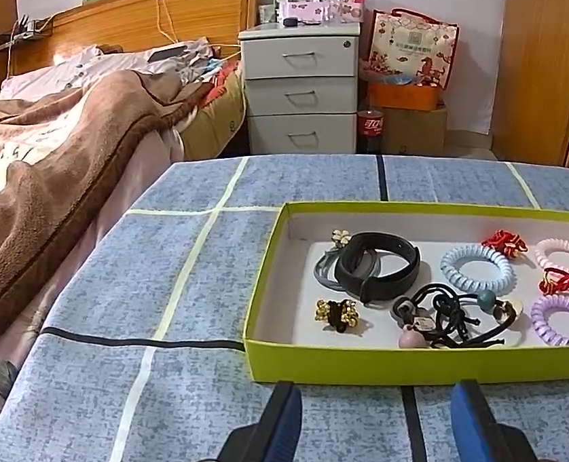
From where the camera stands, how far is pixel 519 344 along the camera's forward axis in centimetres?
21.8

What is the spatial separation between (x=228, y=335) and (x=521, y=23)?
1573 millimetres

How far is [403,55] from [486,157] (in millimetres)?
618

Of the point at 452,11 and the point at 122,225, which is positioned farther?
the point at 452,11

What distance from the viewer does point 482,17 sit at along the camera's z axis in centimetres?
148.2

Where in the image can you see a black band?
(379, 260)

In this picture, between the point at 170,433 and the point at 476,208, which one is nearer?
the point at 170,433

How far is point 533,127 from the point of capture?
1.180 m

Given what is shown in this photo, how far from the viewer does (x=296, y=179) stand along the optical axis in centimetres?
43.3

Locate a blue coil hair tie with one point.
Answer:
(477, 268)

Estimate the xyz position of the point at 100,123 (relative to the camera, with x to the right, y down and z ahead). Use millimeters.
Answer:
(-395, -230, 802)

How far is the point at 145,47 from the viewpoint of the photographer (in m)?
1.710

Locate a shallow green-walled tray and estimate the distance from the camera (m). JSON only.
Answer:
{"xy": [449, 363], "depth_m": 0.192}

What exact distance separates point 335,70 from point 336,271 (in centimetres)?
117.0

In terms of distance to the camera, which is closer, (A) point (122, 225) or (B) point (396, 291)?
(B) point (396, 291)

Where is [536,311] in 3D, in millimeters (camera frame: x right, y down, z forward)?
(162, 50, 232)

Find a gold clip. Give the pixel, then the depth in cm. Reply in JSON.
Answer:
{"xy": [337, 314], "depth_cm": 24.5}

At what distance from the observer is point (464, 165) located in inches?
17.14

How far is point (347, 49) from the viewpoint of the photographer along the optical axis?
1.251 metres

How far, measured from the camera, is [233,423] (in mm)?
199

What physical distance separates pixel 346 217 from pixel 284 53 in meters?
1.121
